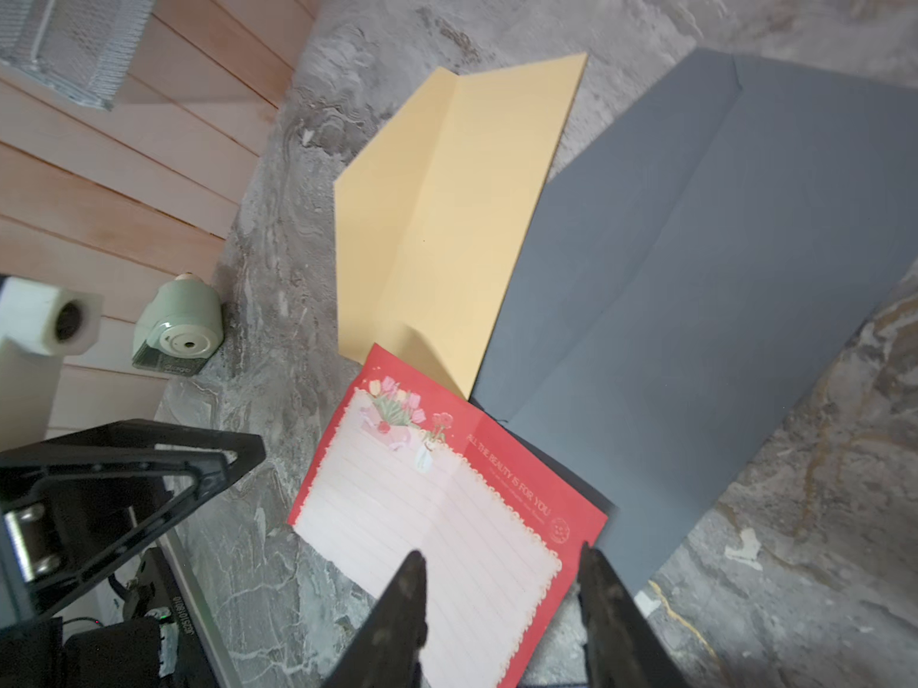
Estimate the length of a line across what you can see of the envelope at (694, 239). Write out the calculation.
True size ≈ 15.4 cm
Edges: (587, 149), (834, 356)
Apparent size = √((834 − 587)² + (356 − 149)²) = 322 px
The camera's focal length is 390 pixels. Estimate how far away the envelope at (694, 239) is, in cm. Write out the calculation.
Depth = focal length × true size / apparent size = 390 × 15.4 / 322 = 18.7 cm
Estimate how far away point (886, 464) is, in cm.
13.5
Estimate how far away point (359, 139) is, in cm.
36.6
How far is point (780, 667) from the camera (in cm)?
13.8
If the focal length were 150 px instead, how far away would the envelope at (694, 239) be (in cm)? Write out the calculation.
Depth = focal length × true size / apparent size = 150 × 15.4 / 322 = 7.2 cm
